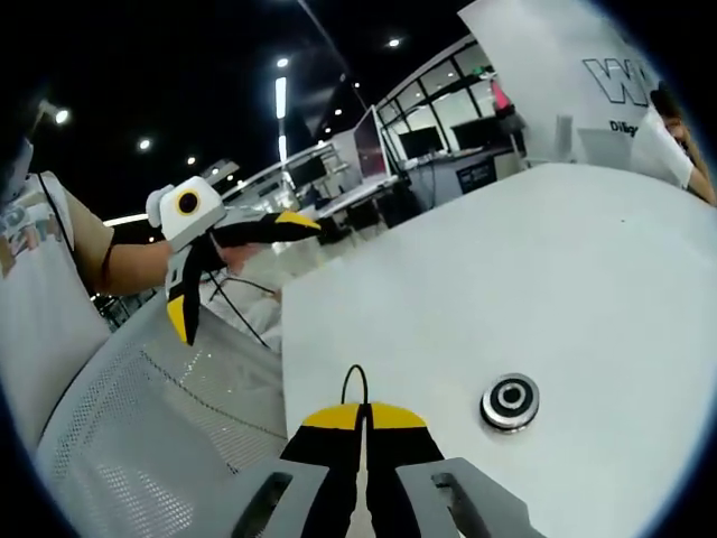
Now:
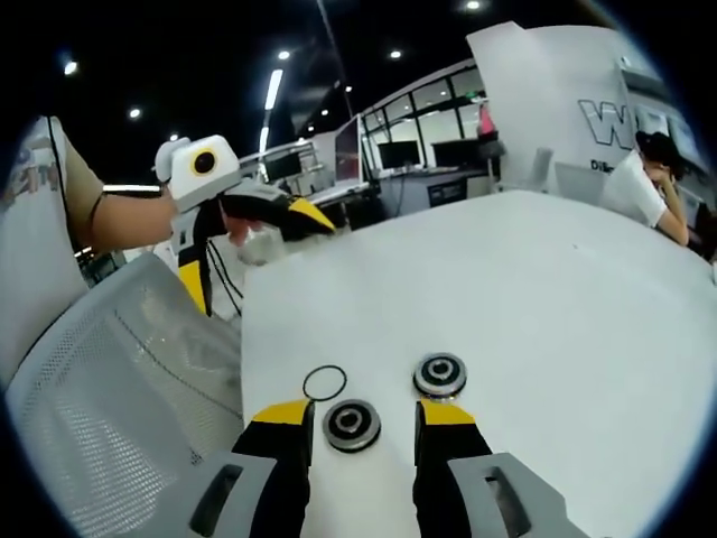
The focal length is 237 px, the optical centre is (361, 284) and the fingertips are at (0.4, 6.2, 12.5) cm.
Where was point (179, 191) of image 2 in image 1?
[170, 233]
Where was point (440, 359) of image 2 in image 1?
[511, 382]
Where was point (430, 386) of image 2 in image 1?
[500, 417]
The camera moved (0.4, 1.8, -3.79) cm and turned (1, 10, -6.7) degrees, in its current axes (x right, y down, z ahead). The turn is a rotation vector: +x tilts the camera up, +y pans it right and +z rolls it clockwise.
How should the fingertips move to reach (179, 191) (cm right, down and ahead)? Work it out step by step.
Same point in image 1: (170, 233)
Lens distortion: too large to triangulate
Depth: about 16.2 cm
Right of the camera: about -17.1 cm
Down from the camera: about -8.8 cm
Offset = (right, down, depth) - fingertips = (-17.1, -8.8, 16.2) - (0.4, 6.2, 12.5) = (-17.5, -15.0, 3.7) cm
Between the fingers? no
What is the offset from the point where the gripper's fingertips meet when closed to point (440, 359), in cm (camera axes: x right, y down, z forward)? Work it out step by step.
Same point in image 1: (511, 382)
Lens distortion: too large to triangulate
Depth: about 18.4 cm
Right of the camera: about 6.7 cm
Down from the camera: about 6.3 cm
Offset = (right, down, depth) - fingertips = (6.7, 6.3, 18.4) - (0.4, 6.2, 12.5) = (6.3, 0.1, 5.9) cm
Between the fingers? no
